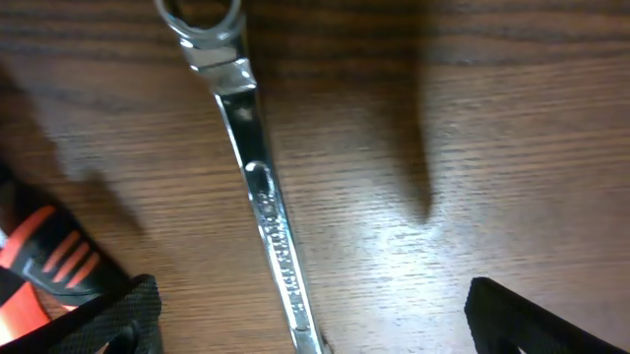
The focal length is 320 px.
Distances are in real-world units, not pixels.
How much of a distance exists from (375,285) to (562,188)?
0.07 m

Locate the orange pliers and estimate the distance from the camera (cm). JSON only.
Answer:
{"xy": [40, 265], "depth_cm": 9.4}

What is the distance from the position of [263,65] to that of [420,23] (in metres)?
0.04

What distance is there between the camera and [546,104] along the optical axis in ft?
0.30

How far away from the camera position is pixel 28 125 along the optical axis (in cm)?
9.0

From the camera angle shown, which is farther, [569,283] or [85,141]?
[569,283]

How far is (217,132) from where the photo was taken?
3.66 inches

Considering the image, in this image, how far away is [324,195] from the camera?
0.343ft

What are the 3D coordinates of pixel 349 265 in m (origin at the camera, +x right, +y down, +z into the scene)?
(0.014, 0.034, 0.120)

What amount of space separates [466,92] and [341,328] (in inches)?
4.19

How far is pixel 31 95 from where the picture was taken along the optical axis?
0.09 meters

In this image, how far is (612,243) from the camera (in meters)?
0.12

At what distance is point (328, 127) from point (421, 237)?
55 mm

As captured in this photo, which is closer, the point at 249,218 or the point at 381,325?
the point at 249,218

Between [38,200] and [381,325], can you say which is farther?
[381,325]

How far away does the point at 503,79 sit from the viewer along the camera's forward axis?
0.09 m

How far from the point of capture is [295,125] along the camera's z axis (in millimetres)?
93

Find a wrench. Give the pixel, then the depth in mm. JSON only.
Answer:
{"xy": [262, 187], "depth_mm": 99}

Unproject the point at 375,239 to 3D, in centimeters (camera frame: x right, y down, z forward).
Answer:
(2.3, 2.3, 11.4)
